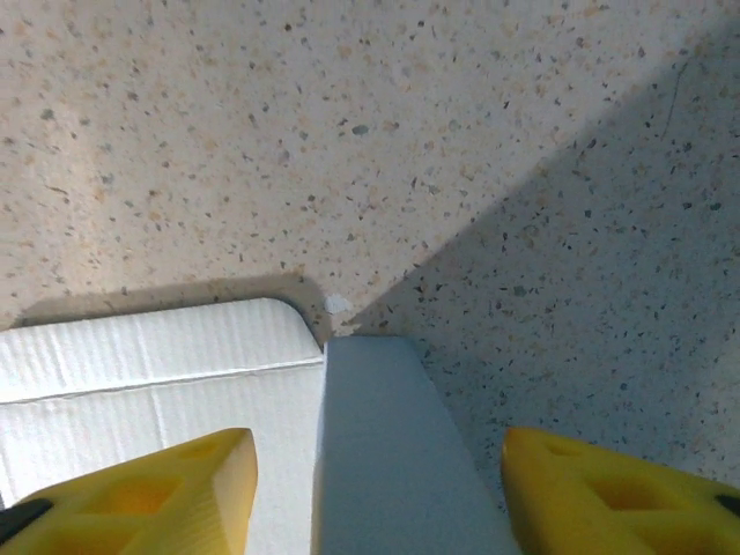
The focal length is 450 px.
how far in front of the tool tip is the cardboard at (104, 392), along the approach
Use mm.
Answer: 64 millimetres.
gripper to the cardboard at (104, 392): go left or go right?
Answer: Left.
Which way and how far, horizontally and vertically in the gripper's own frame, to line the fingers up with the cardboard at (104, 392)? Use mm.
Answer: Left: 102 millimetres and down: 40 millimetres.
